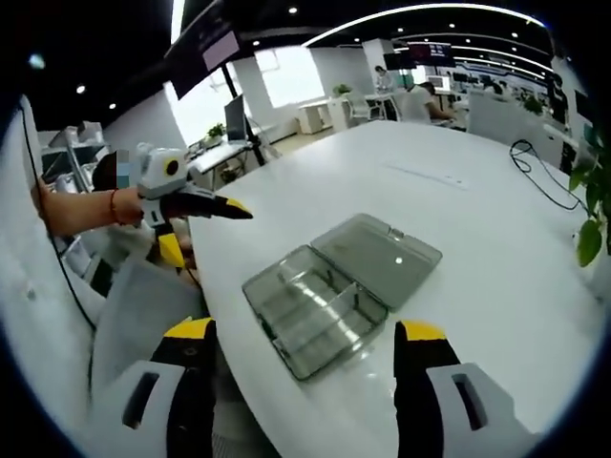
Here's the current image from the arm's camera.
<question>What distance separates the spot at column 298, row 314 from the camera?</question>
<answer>In this image, the depth of the spot at column 298, row 314 is roughly 25.8 centimetres.</answer>
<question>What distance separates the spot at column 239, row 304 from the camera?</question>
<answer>In this image, the depth of the spot at column 239, row 304 is roughly 29.6 centimetres.</answer>
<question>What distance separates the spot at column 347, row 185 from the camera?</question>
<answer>In this image, the depth of the spot at column 347, row 185 is roughly 49.7 centimetres.</answer>
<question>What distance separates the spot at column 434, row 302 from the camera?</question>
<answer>In this image, the depth of the spot at column 434, row 302 is roughly 20.9 centimetres.</answer>
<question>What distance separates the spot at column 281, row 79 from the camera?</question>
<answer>In this image, the depth of the spot at column 281, row 79 is roughly 405.3 centimetres.</answer>
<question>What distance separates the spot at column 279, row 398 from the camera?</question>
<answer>In this image, the depth of the spot at column 279, row 398 is roughly 17.0 centimetres.</answer>
